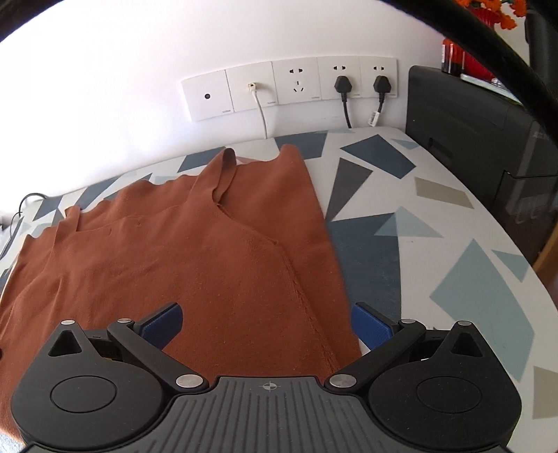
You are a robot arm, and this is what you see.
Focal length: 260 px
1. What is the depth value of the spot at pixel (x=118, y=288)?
24.9 cm
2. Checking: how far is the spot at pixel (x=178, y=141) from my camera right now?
49.3 cm
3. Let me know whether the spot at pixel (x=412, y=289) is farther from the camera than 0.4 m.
No
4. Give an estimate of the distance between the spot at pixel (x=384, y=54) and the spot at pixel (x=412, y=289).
45.4 cm
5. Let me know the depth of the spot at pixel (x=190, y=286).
23.8 cm
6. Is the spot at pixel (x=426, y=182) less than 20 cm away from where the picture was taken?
No
